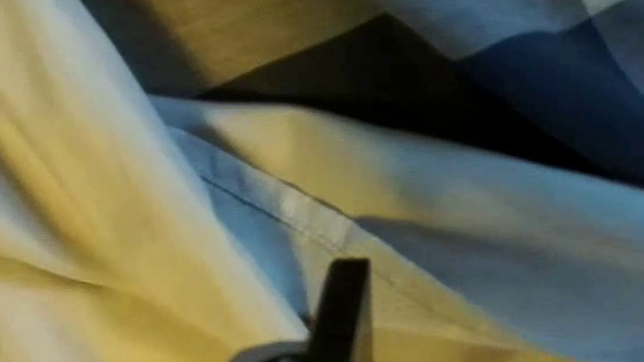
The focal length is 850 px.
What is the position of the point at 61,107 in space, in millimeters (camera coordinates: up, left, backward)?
(18, 65, -226)

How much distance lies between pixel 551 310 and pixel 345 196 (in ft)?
0.187

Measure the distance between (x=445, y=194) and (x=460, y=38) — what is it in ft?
0.115

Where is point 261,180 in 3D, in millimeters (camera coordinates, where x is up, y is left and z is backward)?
(0, 15, -217)

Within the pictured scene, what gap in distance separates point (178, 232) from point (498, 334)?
86 mm

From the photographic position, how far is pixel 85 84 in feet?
0.718

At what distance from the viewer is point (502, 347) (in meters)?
0.182

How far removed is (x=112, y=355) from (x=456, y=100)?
133mm

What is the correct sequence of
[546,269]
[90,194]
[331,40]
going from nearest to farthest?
[546,269] < [331,40] < [90,194]

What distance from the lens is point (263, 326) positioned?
220 mm

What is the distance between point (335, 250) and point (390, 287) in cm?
1.9

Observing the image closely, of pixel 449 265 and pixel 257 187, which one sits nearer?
pixel 449 265

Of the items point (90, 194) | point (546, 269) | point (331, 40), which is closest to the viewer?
point (546, 269)

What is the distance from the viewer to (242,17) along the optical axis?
8.34 inches

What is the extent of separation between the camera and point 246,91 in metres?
0.219

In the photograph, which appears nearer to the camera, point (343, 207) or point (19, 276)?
point (343, 207)

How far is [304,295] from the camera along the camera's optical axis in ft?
0.708

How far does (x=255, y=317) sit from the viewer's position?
219mm

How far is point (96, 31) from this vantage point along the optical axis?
0.216 meters

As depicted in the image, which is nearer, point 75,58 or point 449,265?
point 449,265

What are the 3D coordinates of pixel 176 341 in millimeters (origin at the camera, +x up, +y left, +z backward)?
(-47, 42, -254)

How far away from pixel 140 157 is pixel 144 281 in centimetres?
4.1

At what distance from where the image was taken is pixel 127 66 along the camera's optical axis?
217 millimetres
